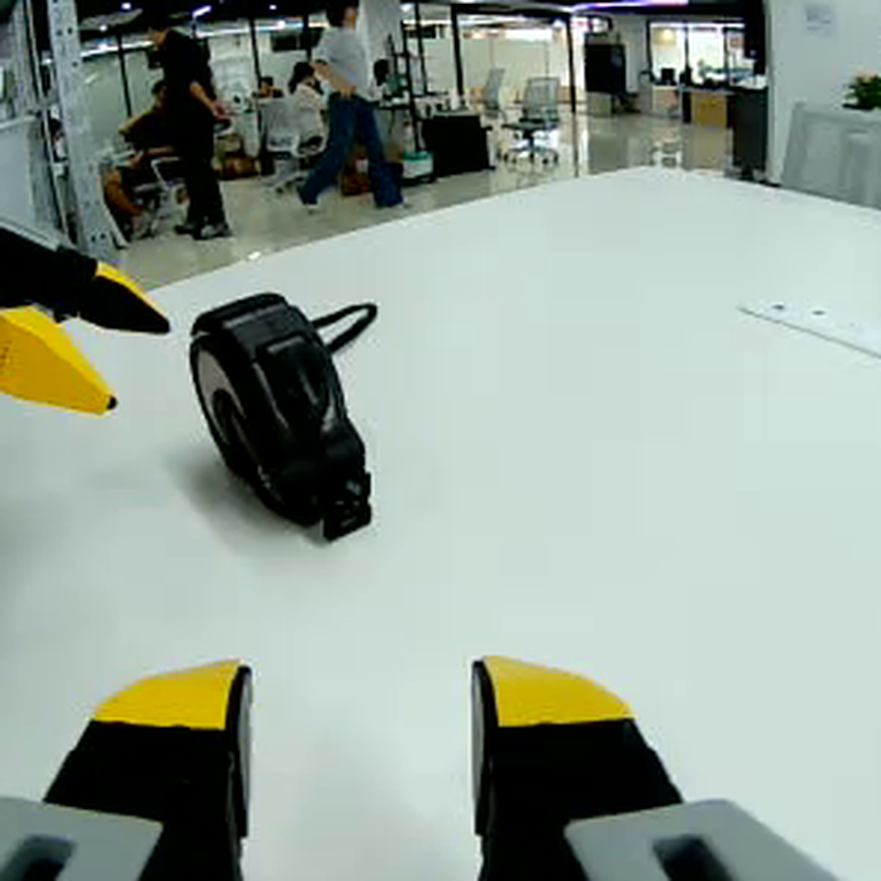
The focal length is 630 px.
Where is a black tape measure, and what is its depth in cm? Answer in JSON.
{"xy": [268, 378], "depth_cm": 24.1}
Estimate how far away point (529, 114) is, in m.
4.996
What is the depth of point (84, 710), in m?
0.174
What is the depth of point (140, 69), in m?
5.015
